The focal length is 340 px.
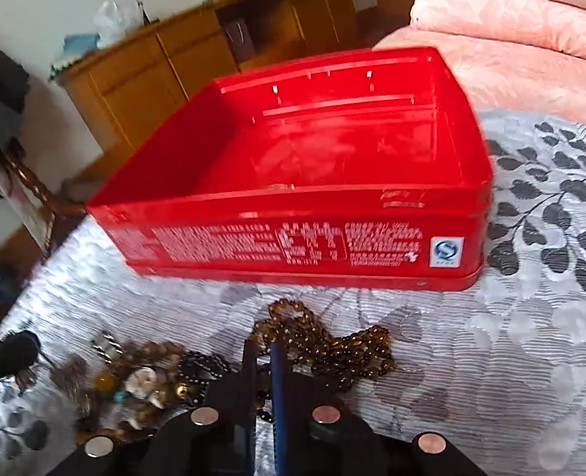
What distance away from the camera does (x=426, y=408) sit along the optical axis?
0.128m

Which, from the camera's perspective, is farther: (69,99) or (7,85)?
(69,99)

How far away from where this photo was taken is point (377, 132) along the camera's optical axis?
0.302 metres

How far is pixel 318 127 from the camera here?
1.100ft

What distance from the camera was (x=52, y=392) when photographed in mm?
179

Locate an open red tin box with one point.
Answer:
[318, 182]

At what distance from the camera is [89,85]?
1.199 meters

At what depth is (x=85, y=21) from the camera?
1.355 metres

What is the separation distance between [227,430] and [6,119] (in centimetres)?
155.5

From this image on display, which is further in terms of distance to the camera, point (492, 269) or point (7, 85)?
point (7, 85)

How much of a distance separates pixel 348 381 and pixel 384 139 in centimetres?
21.7

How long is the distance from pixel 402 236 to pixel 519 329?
0.078 meters

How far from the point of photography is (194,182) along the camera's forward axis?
1.045ft

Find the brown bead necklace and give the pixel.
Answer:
[318, 343]

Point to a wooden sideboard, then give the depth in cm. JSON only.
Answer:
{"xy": [218, 43], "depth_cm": 158.2}

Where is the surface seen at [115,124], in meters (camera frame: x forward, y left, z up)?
(1.349, 0.792, 0.532)

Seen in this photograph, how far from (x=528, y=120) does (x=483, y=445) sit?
11.51 inches

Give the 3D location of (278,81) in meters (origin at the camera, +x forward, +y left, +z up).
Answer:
(0.336, 0.013, 0.166)

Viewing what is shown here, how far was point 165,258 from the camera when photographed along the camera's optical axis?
0.217 metres

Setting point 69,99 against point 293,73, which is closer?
point 293,73

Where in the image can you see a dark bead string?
(259, 396)
